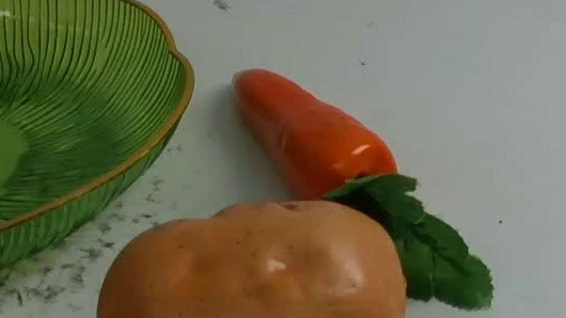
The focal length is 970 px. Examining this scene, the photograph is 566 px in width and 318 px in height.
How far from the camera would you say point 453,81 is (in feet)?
1.626

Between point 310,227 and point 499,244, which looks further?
point 499,244

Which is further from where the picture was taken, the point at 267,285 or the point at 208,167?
the point at 208,167

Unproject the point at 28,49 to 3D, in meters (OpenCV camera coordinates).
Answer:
(-0.121, -0.052, 0.497)

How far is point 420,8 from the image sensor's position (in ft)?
1.880

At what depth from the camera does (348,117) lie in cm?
39.6

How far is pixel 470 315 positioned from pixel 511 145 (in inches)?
4.79

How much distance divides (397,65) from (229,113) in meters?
0.097

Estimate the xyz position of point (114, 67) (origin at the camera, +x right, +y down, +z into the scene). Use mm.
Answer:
(-77, -42, 471)

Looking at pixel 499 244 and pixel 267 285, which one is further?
pixel 499 244

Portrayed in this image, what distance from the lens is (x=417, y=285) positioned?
34.9cm

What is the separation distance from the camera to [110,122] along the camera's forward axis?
0.457 m

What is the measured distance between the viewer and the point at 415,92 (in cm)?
48.8

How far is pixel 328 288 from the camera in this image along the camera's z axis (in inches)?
11.03

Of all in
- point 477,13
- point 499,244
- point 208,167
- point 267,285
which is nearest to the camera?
point 267,285

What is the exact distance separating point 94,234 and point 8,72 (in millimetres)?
133

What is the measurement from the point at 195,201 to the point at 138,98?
6.4 centimetres

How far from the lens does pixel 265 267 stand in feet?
0.925

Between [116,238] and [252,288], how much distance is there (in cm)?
13.0

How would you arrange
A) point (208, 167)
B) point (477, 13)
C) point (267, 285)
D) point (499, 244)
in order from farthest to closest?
point (477, 13) → point (208, 167) → point (499, 244) → point (267, 285)

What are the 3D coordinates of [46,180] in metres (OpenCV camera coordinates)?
(-0.098, 0.010, 0.429)

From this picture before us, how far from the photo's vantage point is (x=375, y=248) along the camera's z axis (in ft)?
0.983

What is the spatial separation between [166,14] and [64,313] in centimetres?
25.6
